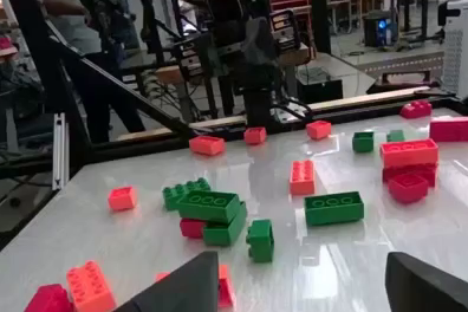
What size is the green block along its longest edge? (in cm) I'd put the green block at 6.3 centimetres.
Do you know how wide the green block is? (in cm) Approximately 3.4 centimetres.
From where this photo was taken, how far away is the green block? (in cm) Approximately 42.5 centimetres.
